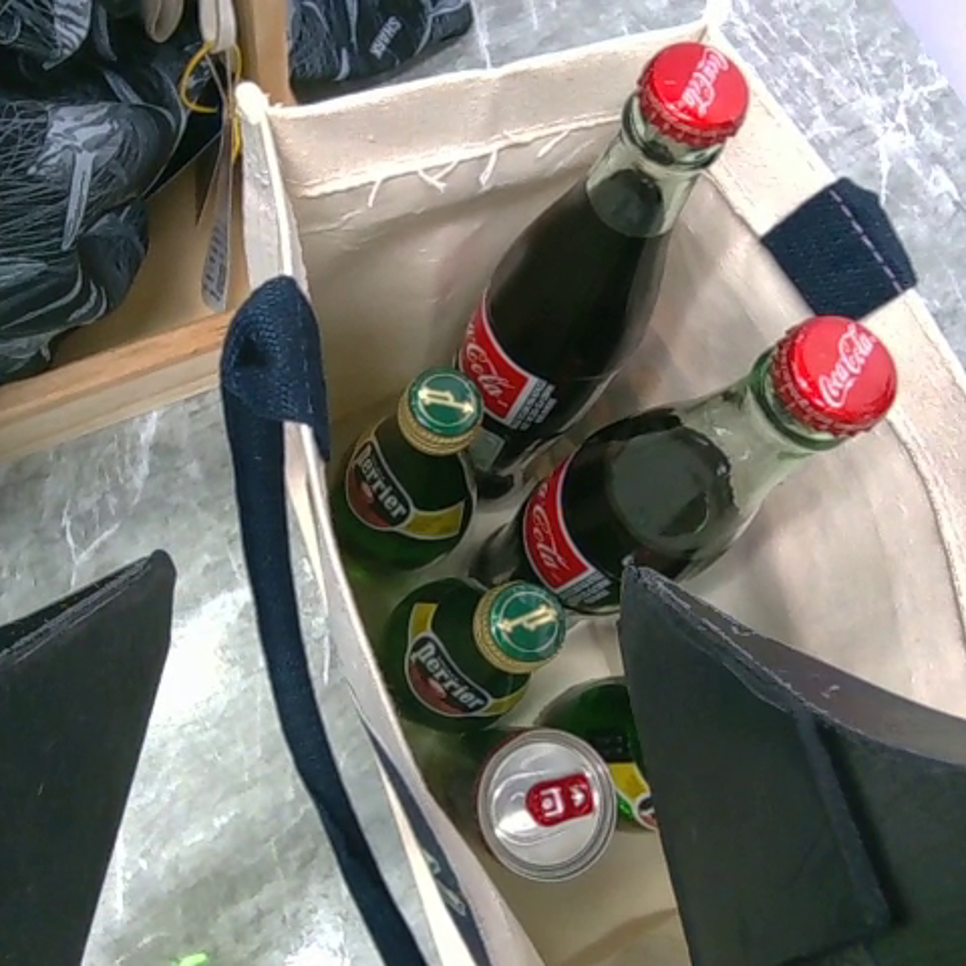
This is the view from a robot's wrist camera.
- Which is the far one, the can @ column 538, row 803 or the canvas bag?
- The can is the farther one.
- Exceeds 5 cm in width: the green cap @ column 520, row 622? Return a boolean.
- false
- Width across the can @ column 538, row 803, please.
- 5.4 cm, roughly.
